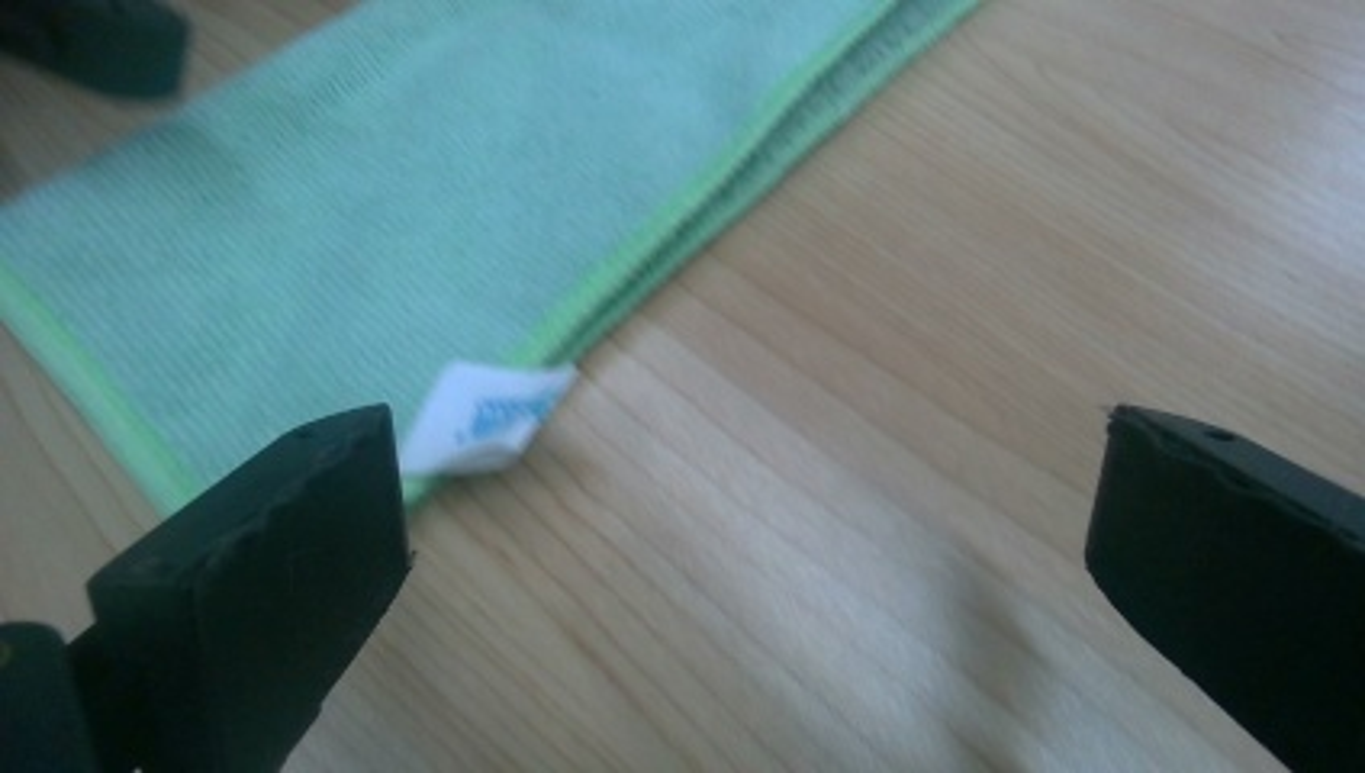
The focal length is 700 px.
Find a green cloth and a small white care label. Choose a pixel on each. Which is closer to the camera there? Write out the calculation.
Green cloth: at (429, 198), depth ≈ 15.5 cm
Small white care label: at (490, 404), depth ≈ 12.2 cm
Compare the depths: 12.2 < 15.5
Closer: small white care label
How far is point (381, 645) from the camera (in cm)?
11.7
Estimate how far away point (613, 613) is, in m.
0.12
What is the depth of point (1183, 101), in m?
0.17
